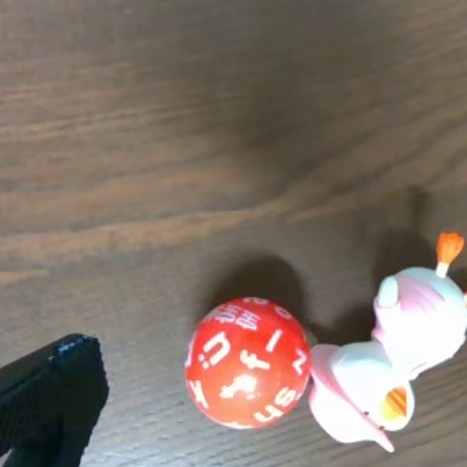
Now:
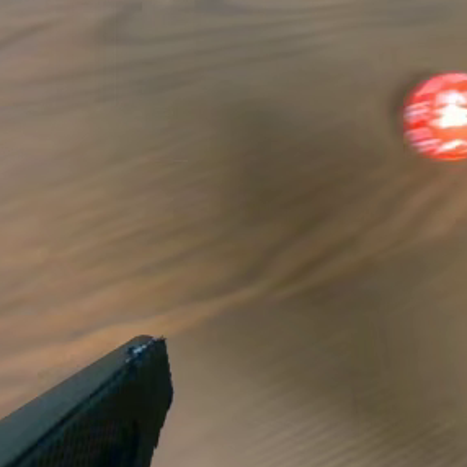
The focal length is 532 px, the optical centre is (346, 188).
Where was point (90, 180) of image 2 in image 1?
[104, 49]
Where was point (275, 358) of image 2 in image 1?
[286, 282]
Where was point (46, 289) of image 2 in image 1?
[47, 169]
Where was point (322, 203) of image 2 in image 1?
[357, 124]
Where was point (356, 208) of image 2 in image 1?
[392, 136]
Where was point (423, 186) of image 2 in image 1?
[466, 126]
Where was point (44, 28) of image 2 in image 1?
out of view
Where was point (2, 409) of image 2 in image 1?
out of view
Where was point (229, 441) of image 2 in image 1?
hidden
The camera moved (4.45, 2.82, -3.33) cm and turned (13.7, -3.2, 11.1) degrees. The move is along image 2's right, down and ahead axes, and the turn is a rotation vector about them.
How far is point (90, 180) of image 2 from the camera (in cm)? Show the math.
In image 1: (104, 49)
Lens distortion: small
With the camera's turn undone = (104, 49) rotated by (-13.7, 3.2, -11.1) degrees = (135, 224)
Shift in x = 135 − 90 = 45 px
Pixels from centre = 135 − 346 = -211 px
Depth = (focal length × move right − pixels from centre × move ahead) ÷ shift = (532 × 4.45 − (-211) × (-3.33)) ÷ 45 = (2367.4 − 702.63) ÷ 45 = 1664.77 ÷ 45 = 37.0 cm
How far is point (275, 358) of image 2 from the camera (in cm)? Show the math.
In image 1: (286, 282)
Lens distortion: small
With the camera's turn undone = (286, 282) rotated by (-13.7, 3.2, -11.1) degrees = (346, 428)
Shift in x = 346 − 275 = 71 px
Pixels from centre = 346 − 346 = 0 px
Depth = (focal length × move right − pixels from centre × move ahead) ÷ shift = (532 × 4.45 − 0 × (-3.33)) ÷ 71 = (2367.4 − 0) ÷ 71 = 2367.4 ÷ 71 = 33.3 cm
